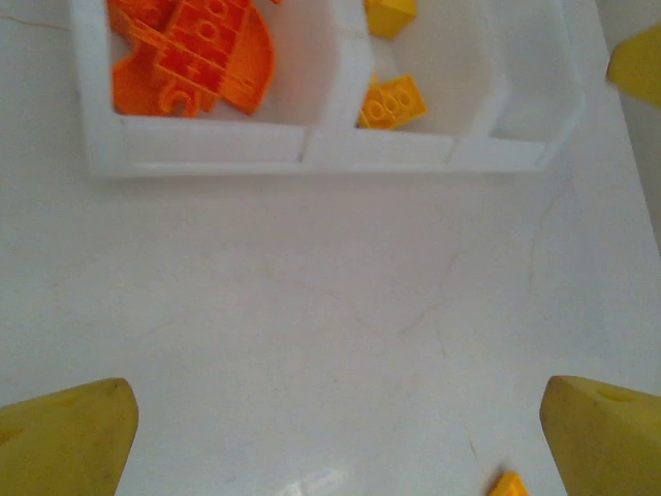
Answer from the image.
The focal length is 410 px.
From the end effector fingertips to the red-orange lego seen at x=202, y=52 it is 7.1 inches.
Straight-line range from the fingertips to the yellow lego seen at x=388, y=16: 11.8 inches.
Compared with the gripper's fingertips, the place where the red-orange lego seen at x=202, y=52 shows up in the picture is higher.
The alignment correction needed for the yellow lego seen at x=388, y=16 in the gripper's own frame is 1.6 inches to the right and 3.8 inches up.
